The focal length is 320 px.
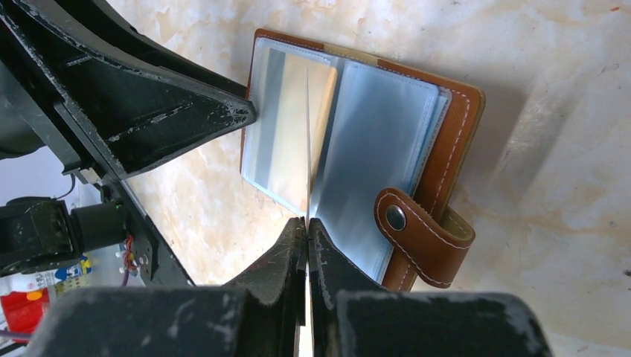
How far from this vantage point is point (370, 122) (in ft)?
0.459

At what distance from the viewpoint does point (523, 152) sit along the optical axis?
0.391 ft

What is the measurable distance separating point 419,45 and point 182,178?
0.272 meters

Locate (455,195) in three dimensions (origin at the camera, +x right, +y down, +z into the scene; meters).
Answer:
(0.061, 0.007, 0.140)

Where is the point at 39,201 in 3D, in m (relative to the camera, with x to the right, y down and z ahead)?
(-0.337, 0.026, 0.388)

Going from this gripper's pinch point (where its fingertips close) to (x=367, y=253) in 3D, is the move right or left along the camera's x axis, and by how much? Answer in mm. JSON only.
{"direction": "right", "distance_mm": 28}

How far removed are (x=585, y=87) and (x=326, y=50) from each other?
110mm

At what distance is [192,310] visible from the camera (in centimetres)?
3.2

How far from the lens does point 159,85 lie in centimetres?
16.9

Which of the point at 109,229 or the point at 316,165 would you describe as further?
the point at 109,229

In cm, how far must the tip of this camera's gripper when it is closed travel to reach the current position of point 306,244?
3.6

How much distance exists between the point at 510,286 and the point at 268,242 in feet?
0.531

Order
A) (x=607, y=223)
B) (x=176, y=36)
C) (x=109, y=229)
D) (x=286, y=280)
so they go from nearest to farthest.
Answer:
1. (x=286, y=280)
2. (x=607, y=223)
3. (x=176, y=36)
4. (x=109, y=229)

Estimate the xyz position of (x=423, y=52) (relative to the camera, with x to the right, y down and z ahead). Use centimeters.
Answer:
(4.6, -5.5, 13.8)

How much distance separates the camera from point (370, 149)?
14.2 centimetres

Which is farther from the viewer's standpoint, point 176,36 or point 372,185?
point 176,36

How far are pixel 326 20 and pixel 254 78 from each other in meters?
0.054

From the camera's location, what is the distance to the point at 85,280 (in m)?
0.781

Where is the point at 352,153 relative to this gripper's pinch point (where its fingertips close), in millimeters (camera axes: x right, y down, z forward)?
(21, -33, 2)

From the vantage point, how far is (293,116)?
180 millimetres

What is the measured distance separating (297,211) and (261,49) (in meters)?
0.097

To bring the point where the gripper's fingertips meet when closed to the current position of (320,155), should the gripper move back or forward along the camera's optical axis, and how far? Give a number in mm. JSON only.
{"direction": "forward", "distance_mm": 19}

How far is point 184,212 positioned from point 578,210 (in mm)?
329

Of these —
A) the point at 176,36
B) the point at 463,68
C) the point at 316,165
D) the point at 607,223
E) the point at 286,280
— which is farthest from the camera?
the point at 176,36

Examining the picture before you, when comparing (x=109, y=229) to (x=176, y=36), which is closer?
(x=176, y=36)

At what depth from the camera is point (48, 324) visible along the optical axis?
3.2 cm

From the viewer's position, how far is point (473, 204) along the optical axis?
0.135 meters
